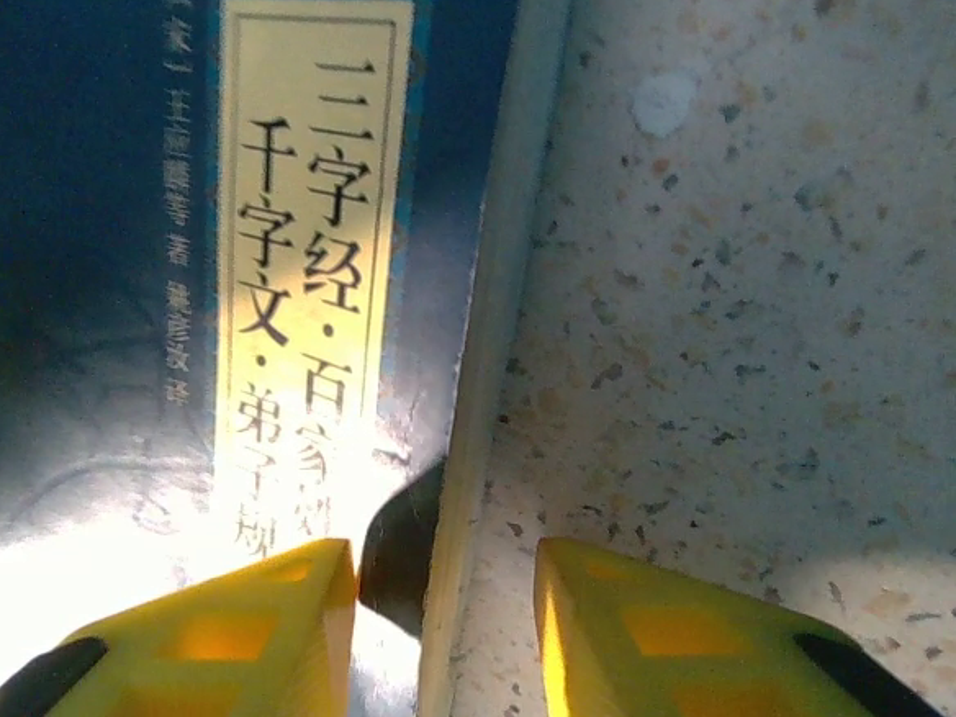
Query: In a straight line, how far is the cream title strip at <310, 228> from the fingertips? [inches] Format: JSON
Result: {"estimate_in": 2.1}
